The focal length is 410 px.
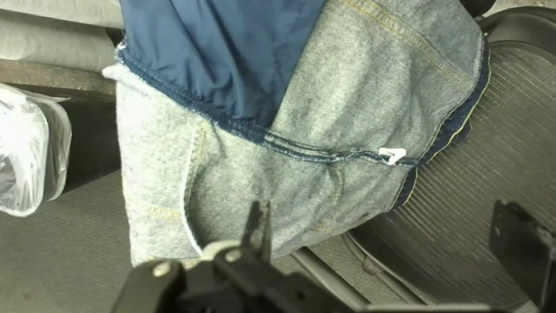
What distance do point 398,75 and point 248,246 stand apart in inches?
12.15

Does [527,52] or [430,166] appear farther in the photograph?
[430,166]

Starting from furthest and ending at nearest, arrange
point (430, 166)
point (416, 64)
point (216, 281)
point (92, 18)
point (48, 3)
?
point (92, 18) → point (48, 3) → point (430, 166) → point (416, 64) → point (216, 281)

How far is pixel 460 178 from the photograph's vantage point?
76.4 centimetres

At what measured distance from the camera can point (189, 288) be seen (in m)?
0.11

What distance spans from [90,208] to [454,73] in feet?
4.56

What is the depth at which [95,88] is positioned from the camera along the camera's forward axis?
1.35 m

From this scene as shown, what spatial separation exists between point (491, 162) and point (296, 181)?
1.724 ft

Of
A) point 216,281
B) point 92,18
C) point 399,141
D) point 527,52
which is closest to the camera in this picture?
point 216,281

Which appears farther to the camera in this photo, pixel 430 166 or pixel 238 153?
pixel 430 166

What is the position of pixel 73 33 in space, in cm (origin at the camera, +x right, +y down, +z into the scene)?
(-51.5, -31.1, 106.8)

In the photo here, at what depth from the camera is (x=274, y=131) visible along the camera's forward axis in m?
0.34

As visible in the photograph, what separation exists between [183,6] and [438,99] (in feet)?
1.13

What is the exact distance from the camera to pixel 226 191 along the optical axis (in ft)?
1.16

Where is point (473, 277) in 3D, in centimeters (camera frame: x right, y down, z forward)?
(37.9, 23.3, 76.9)

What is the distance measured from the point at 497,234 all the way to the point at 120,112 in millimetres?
285

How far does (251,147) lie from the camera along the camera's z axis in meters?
0.33

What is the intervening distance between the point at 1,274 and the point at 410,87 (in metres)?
1.84

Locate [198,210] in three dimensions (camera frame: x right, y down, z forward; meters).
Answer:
(-0.069, 0.046, 0.358)

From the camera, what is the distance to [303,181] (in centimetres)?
38.4

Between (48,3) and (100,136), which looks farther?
(100,136)

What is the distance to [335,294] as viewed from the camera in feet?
1.99

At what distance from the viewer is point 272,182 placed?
0.37m
